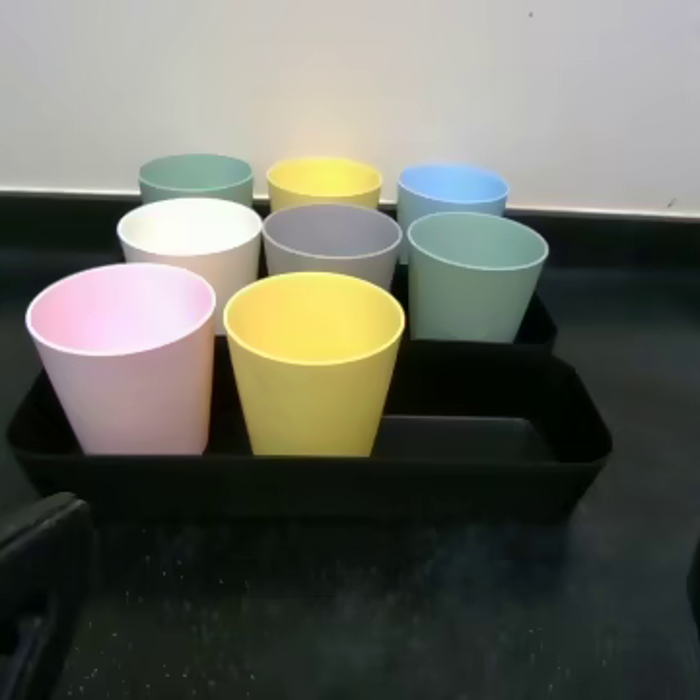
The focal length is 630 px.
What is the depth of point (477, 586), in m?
0.263
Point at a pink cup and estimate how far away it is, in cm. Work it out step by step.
Position in the image: (125, 358)
Opposite edges: (39, 358), (212, 358)
Size in the image = 212 − 39 = 173 px
Real size ≈ 6.8 cm
Distance = focal length × real size / size in the image = 630 × 6.8 / 173 = 24.8 cm
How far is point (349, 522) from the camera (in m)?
0.289
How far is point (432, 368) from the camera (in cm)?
33.9
